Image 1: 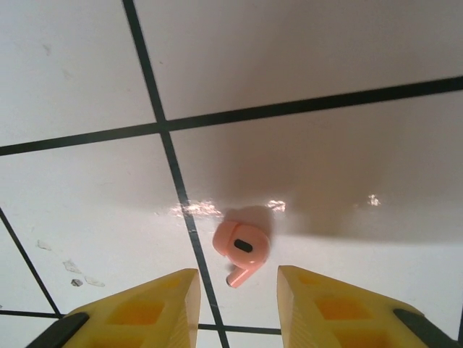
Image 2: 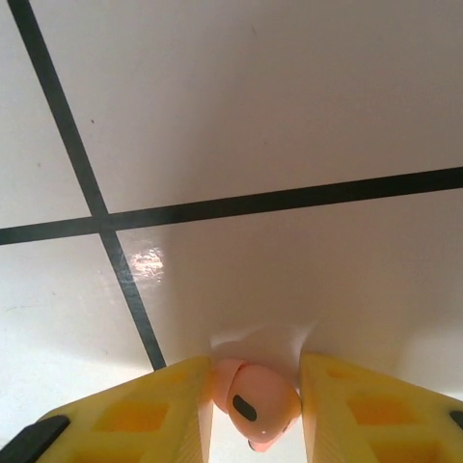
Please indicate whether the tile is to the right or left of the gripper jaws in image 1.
left
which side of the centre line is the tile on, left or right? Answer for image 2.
left
